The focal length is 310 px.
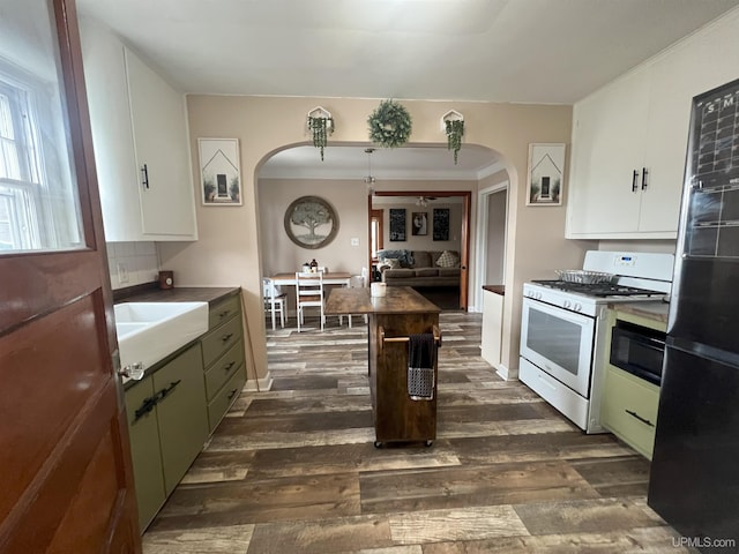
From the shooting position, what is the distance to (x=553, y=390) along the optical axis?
7.39ft

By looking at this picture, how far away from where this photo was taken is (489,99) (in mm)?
2438

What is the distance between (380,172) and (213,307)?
3613 millimetres

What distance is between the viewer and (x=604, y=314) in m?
1.86

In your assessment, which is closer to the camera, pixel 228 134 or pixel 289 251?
pixel 228 134

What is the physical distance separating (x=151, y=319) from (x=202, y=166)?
1.25 m

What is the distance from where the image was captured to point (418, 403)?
6.07 ft

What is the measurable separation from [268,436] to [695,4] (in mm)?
3294

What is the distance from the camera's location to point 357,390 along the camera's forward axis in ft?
8.53

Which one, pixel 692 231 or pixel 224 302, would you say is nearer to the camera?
pixel 692 231

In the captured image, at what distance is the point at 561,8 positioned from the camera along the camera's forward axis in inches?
58.3

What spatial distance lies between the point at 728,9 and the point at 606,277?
5.18ft

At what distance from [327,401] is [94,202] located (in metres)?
2.05

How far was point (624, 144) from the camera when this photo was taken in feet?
6.96

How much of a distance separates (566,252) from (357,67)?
225 cm

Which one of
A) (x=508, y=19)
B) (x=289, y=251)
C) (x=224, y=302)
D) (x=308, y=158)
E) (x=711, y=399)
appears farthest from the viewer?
(x=289, y=251)

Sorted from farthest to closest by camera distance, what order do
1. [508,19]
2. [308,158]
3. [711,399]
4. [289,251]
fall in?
[289,251], [308,158], [508,19], [711,399]

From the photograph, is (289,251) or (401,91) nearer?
(401,91)

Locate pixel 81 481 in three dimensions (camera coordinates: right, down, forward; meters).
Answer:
(-0.58, 0.41, 0.61)

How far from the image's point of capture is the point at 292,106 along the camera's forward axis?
236 cm

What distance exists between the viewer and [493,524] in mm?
1401

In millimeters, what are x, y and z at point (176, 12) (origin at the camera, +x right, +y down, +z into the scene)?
(-948, -1298, 1499)

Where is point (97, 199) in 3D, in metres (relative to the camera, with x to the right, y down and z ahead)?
(-0.73, -0.21, 0.83)
